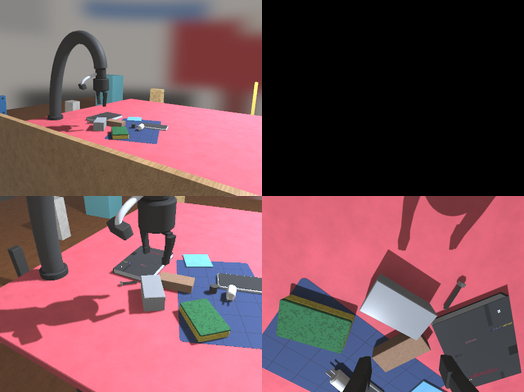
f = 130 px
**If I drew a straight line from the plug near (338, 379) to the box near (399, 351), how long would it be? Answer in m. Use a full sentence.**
The straight-line distance between the plug near (338, 379) and the box near (399, 351) is 0.143 meters.

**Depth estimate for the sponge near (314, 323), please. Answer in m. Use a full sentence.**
The distance from the camera to the sponge near (314, 323) is 0.217 meters.

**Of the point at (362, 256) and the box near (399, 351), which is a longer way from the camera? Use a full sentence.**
Looking at the point at (362, 256) and the box near (399, 351), the one further back is the box near (399, 351).

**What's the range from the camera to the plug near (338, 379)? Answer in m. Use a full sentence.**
In camera coordinates, the plug near (338, 379) has a depth of 0.264 meters.

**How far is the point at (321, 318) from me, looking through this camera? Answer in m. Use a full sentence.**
From where the picture was taken, the point at (321, 318) is about 0.213 meters away.

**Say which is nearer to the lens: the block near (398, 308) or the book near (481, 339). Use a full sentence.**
Of the block near (398, 308) and the book near (481, 339), the lower depth value goes to the block.

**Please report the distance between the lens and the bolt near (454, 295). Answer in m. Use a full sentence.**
The range from the camera to the bolt near (454, 295) is 0.217 meters.

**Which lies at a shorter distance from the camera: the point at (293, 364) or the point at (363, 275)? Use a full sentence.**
Comparing how far the point at (293, 364) and the point at (363, 275) are from the camera, the nearer is the point at (363, 275).

